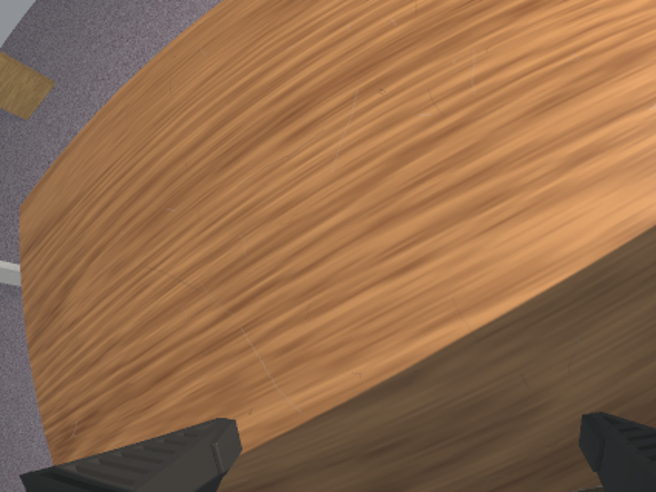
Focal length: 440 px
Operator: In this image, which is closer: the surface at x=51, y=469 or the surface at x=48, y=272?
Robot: the surface at x=51, y=469
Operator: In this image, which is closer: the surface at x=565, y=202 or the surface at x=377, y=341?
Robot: the surface at x=565, y=202
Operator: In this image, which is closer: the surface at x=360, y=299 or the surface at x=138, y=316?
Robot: the surface at x=360, y=299
